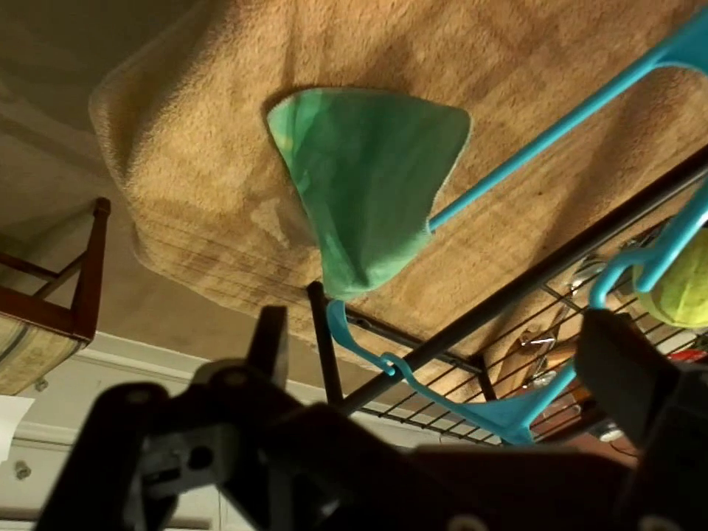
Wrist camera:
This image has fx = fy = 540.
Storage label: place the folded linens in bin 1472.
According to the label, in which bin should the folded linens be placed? The folded linens should be placed in bin 1472.
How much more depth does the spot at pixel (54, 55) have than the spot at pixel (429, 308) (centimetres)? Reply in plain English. The gap is 50.5 centimetres.
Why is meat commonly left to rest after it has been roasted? Resting allows the juices to redistribute, so that the meat stays moist when it is carved.
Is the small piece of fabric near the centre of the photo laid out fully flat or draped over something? Draped over something
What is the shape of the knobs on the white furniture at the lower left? The knobs are round.
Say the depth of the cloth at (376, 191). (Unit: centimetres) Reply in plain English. Approximately 38.2 centimetres.
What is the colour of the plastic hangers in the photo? The plastic hangers are light blue.
